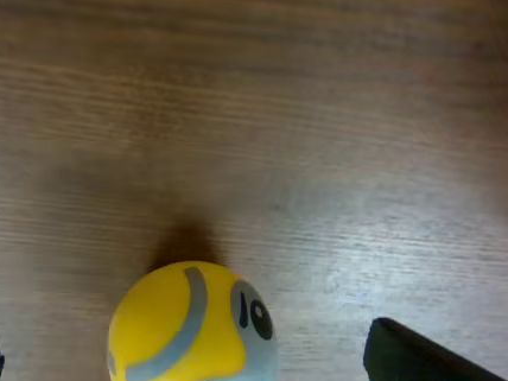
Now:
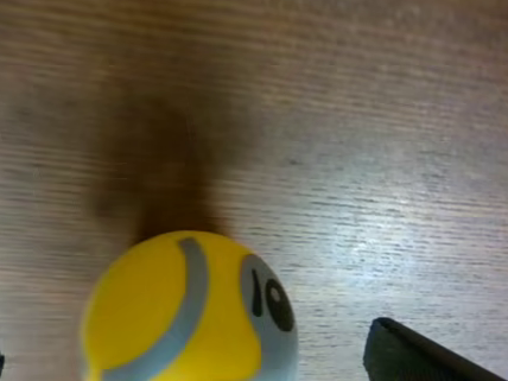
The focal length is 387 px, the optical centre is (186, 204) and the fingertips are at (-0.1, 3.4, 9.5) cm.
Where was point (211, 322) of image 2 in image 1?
[208, 331]
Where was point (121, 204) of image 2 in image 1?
[141, 239]
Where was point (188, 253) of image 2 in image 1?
[191, 279]
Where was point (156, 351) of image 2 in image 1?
[165, 353]
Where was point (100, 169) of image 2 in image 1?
[123, 212]
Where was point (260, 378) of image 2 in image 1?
[245, 373]
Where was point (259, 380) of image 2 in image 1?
[245, 375]
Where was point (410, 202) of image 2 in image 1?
[373, 238]
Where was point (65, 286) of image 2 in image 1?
[92, 304]
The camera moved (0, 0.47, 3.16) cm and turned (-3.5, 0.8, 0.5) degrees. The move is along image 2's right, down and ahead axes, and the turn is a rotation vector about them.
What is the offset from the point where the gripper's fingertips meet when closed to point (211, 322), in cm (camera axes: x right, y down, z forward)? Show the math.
In image 1: (208, 331)
Lens distortion: small
Without the rotation = (208, 331) rotated by (3.5, -0.8, -0.5) degrees = (203, 305)
Disparity in y = 305 − 322 = -17 px
Pixels from centre = 305 − 204 = 101 px
Depth = (focal length × move down − pixels from centre × move ahead) / disparity = (387 × 0.47 − 101 × 3.16) / (-17) = (181.89 − 319.16) / (-17) = -137.27 / (-17) = 8.1 cm
Right of the camera = (x − centre x) × depth / focal length = (211 − 186) × 8.1 / 387 = 0.5 cm
Down from the camera = (y − centre y) × depth / focal length = (322 − 204) × 8.1 / 387 = 2.5 cm
From the fingertips = (right, down, depth) − fingertips = (0.5, 2.5, 8.1) − (-0.1, 3.4, 9.5) = (0.6, -0.9, -1.4) cm
Would the fingertips close on that exact spot? maybe
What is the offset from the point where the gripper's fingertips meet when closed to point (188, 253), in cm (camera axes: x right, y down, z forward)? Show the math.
In image 1: (191, 279)
Lens distortion: small
Without the rotation = (191, 279) rotated by (3.5, -0.8, -0.5) degrees = (186, 255)
Disparity in x = 186 − 188 = -2 px, too small to triangulate
Depth by eye ≈ 9.1 cm
Right of the camera = (x − centre x) × depth / focal length = (188 − 186) × 9.1 / 387 = 0.0 cm
Down from the camera = (y − centre y) × depth / focal length = (253 − 204) × 9.1 / 387 = 1.2 cm
From the fingertips = (right, down, depth) − fingertips = (0.0, 1.2, 9.1) − (-0.1, 3.4, 9.5) = (0.1, -2.2, -0.4) cm
Would the fingertips close on that exact spot? no
